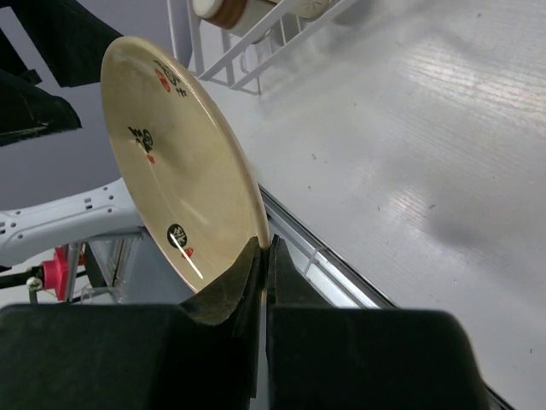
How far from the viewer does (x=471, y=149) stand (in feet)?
1.01

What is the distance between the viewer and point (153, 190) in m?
0.23

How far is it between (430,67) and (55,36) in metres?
0.32

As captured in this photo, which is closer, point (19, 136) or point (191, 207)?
point (19, 136)

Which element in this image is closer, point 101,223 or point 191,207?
point 191,207

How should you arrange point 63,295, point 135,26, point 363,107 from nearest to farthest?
1. point 363,107
2. point 135,26
3. point 63,295

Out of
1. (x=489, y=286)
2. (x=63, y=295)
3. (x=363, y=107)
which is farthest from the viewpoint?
(x=63, y=295)

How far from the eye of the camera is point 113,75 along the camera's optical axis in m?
0.18

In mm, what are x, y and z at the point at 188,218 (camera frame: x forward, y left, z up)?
(221, 60, -10)

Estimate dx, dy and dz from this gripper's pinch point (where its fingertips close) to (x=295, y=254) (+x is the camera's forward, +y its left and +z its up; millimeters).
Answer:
(312, -27, -52)

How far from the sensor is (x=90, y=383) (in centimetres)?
2.9

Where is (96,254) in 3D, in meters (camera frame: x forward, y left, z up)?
(1.084, 0.595, -0.165)

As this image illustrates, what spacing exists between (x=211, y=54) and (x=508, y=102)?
49.2cm

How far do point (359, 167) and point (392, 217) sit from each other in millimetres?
70

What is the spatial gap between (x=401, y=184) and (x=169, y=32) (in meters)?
0.55

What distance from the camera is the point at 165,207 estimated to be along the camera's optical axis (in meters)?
0.23

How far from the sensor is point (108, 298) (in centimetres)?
97.2

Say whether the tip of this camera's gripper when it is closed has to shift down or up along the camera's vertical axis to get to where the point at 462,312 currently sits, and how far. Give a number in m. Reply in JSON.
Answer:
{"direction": "down", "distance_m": 0.084}

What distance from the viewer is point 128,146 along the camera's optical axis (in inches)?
8.66

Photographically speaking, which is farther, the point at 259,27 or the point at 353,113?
the point at 353,113

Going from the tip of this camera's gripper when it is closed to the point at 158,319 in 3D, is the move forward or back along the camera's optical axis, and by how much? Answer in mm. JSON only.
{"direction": "back", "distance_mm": 116}

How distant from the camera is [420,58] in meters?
0.34

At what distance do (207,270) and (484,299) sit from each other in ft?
0.82

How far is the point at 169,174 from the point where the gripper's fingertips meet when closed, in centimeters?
10.2

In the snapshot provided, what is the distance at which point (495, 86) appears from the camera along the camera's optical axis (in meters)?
0.29

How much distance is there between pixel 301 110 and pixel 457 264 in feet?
0.89

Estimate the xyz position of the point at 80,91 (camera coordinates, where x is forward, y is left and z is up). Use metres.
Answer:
(0.611, 0.366, 0.205)
